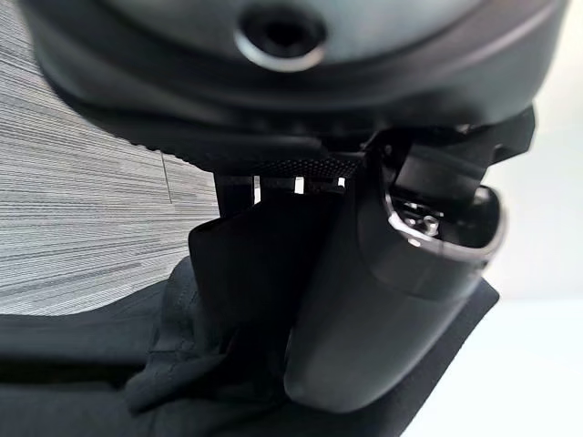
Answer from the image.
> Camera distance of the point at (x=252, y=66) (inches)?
About 1.7 inches.
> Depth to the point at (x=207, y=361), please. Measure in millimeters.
About 104 millimeters.
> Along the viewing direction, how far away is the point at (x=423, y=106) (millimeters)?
About 47 millimeters.
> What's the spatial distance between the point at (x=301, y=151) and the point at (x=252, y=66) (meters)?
About 0.022 meters.
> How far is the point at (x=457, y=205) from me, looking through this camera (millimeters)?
About 61 millimeters.
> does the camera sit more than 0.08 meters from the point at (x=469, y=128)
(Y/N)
N.
